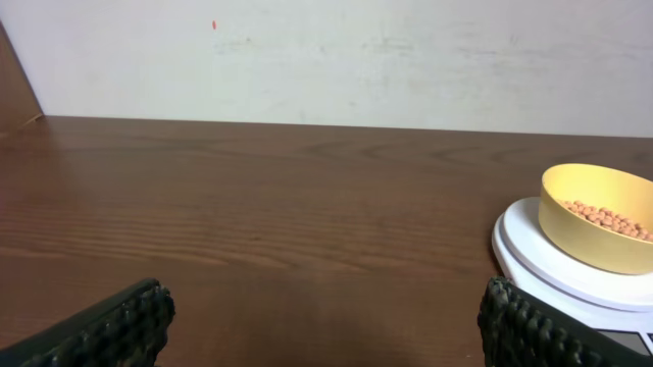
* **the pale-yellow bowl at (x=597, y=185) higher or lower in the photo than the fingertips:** higher
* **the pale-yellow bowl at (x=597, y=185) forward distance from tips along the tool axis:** 22 cm
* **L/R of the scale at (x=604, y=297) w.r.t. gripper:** right
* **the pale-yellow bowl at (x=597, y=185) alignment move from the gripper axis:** right 27 cm, down 7 cm
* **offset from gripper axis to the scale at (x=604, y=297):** right 22 cm, down 12 cm
